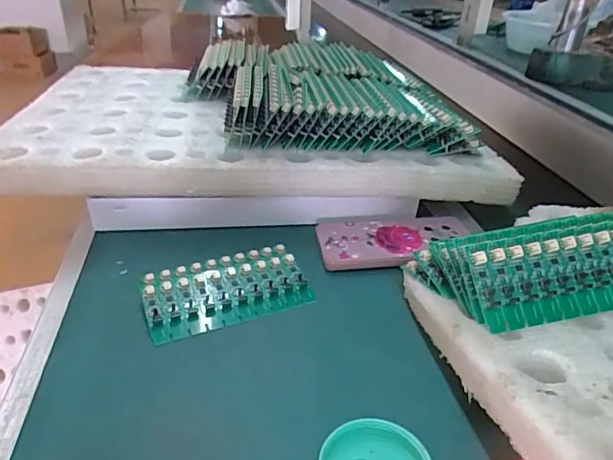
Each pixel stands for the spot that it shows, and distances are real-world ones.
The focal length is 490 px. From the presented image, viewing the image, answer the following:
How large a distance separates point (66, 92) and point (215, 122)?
0.714 ft

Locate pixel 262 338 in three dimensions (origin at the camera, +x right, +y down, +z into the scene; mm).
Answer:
(-35, 87, 389)

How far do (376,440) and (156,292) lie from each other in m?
0.214

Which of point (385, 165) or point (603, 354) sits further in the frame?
point (385, 165)

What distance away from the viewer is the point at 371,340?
0.397 meters

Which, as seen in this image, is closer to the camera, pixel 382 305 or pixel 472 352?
pixel 472 352

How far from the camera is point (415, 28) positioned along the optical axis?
1577 mm

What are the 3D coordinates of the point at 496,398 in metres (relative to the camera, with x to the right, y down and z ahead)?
(0.111, 0.098, 0.280)

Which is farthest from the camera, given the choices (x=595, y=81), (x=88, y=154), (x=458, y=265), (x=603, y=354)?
(x=595, y=81)

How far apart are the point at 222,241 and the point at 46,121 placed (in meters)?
0.234

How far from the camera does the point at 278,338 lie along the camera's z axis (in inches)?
15.34

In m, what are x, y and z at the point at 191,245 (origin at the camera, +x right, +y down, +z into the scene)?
(-0.124, 0.017, 0.524)

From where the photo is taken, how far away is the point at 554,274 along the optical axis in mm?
339

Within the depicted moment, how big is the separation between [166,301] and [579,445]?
302mm

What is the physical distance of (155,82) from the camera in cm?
69.1

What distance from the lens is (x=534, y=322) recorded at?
1.084 ft

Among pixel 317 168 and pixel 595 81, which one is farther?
pixel 595 81

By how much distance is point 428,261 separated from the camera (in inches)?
15.88

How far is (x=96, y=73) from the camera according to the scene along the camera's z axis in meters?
0.722

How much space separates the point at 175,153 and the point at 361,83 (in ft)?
0.819

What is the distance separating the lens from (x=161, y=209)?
1.617 ft

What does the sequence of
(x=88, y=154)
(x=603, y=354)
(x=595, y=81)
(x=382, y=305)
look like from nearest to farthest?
(x=603, y=354) < (x=382, y=305) < (x=88, y=154) < (x=595, y=81)

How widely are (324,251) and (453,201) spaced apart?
0.154m
